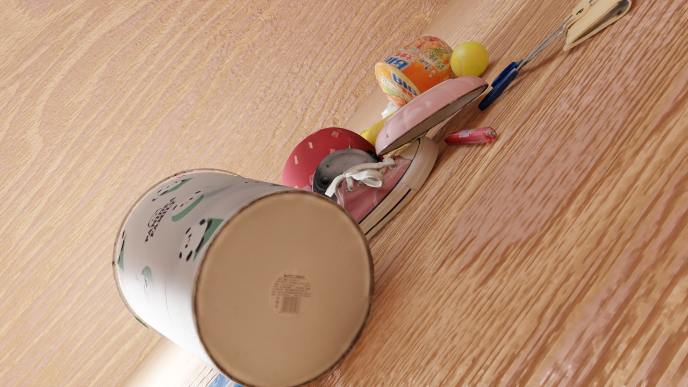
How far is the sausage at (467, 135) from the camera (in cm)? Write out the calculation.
Edge pixels: (444, 140), (496, 133)
Actual size parallel to the image plane ≈ 6.8 cm
Size in pixels = sqrt((496 - 444)^2 + (140 - 133)^2) = 52 px
Focal length ≈ 490 px
Depth = focal length * actual size / size in pixels = 490 * 6.8 / 52 = 64.1 cm
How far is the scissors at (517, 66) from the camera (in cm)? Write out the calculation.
Edge pixels: (478, 106), (571, 15)
Actual size parallel to the image plane ≈ 17.3 cm
Size in pixels = sqrt((571 - 478)^2 + (106 - 15)^2) = 130 px
Depth = focal length * actual size / size in pixels = 490 * 17.3 / 130 = 65.2 cm
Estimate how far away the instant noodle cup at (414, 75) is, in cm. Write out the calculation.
Edge pixels: (381, 89), (452, 49)
Actual size parallel to the image plane ≈ 15.6 cm
Size in pixels = sqrt((452 - 381)^2 + (89 - 49)^2) = 81 px
Depth = focal length * actual size / size in pixels = 490 * 15.6 / 81 = 94.4 cm
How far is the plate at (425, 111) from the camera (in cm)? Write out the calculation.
Edge pixels: (375, 149), (483, 79)
Actual size parallel to the image plane ≈ 19.5 cm
Size in pixels = sqrt((483 - 375)^2 + (149 - 79)^2) = 129 px
Depth = focal length * actual size / size in pixels = 490 * 19.5 / 129 = 74.1 cm
